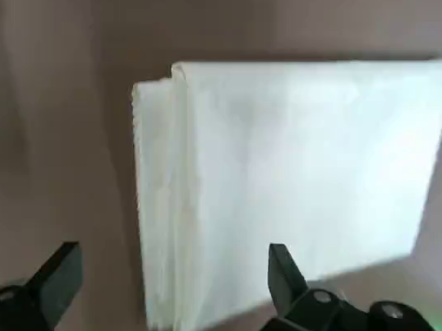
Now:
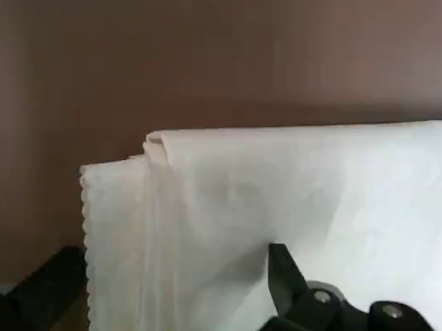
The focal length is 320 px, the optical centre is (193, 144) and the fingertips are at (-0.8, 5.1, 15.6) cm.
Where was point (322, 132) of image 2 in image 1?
[282, 66]
